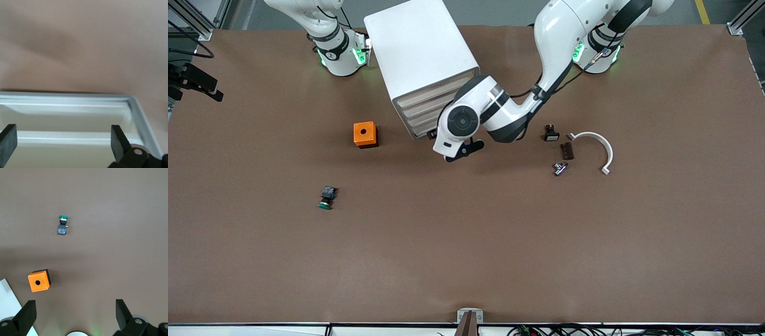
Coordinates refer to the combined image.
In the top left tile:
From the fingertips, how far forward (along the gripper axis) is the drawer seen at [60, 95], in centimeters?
13.6 centimeters.
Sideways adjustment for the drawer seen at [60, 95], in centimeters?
Left by 1.5 centimeters.
